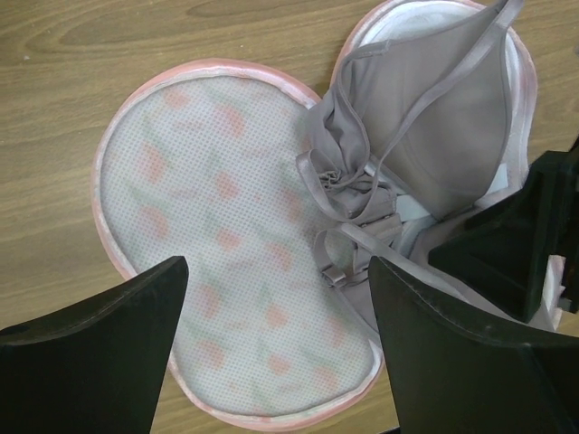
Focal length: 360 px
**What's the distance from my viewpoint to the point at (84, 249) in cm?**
~28cm

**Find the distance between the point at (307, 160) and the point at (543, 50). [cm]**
~25cm

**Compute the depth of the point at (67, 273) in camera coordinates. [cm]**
~28cm

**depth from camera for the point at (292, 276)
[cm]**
~30cm

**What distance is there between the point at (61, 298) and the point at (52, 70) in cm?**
~17cm

